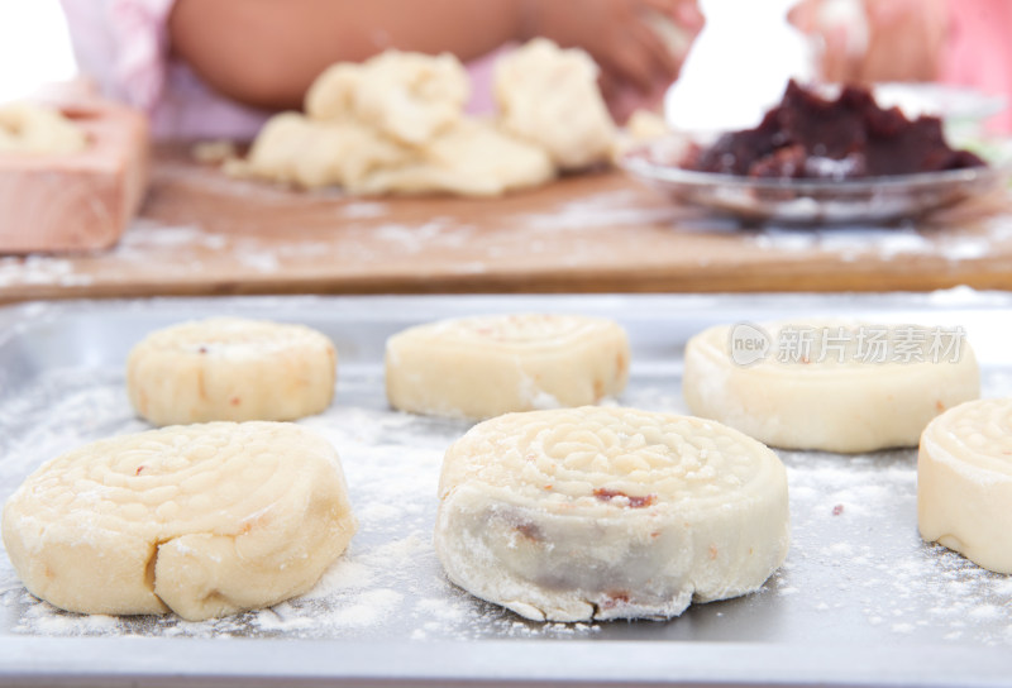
> depth from camera for the round pastry dough at (610,512)
Options: 8 inches | 15 inches
15 inches
> In this image, which is closer: the spot at (515,512) or the spot at (481,353)?
Options: the spot at (515,512) | the spot at (481,353)
the spot at (515,512)
> Give the depth of the spot at (596,439) relative to the camera.
Options: 16 inches | 31 inches | 116 inches | 60 inches
16 inches
> What's the distance to the spot at (376,430) from the camera position?
Options: 40 inches | 19 inches
19 inches
